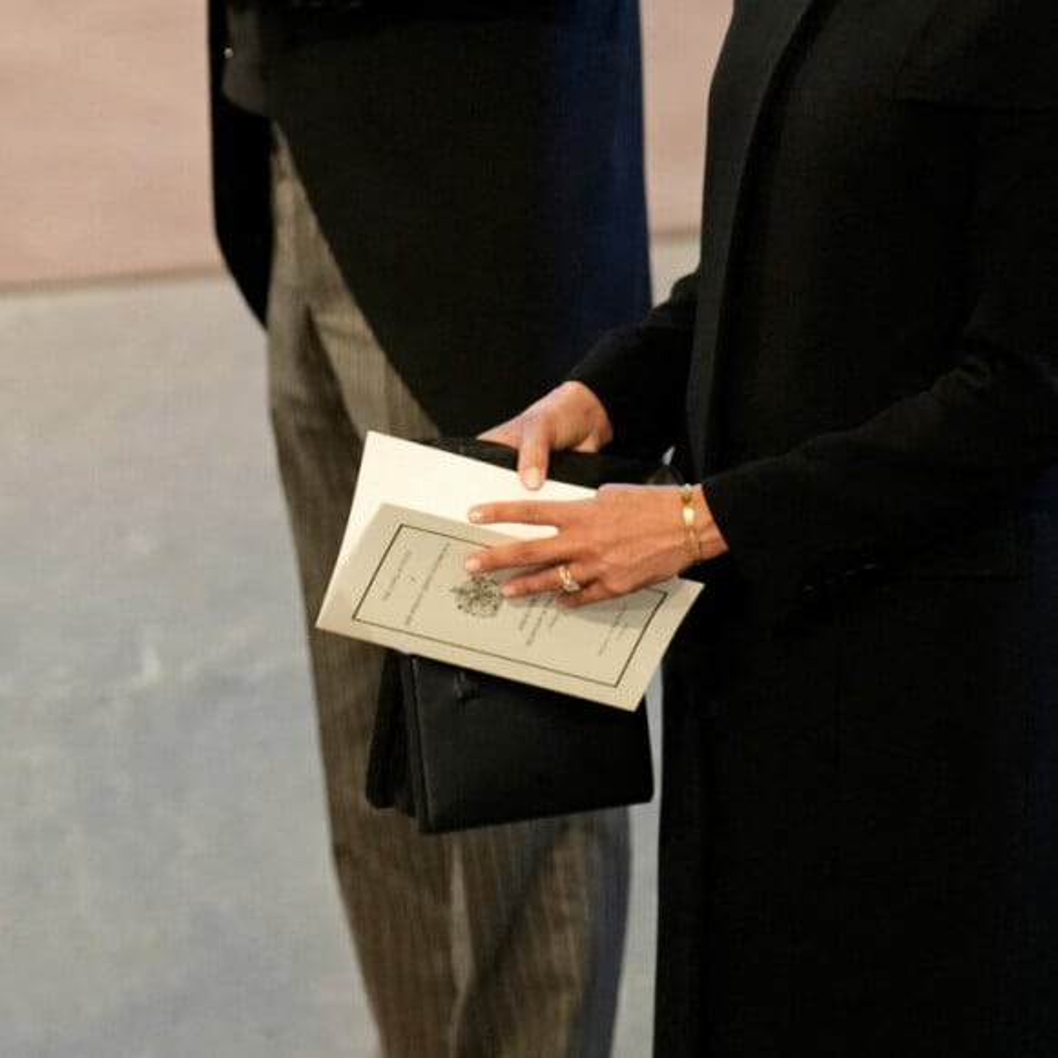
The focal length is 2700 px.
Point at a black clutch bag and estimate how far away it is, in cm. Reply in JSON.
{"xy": [502, 719], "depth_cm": 174.0}
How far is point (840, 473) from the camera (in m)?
1.57
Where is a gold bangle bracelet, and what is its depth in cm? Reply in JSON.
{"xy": [690, 522], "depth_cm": 162.1}
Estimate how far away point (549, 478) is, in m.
1.72
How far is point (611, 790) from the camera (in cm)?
177.3
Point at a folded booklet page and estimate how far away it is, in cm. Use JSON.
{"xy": [471, 610], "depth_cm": 167.0}
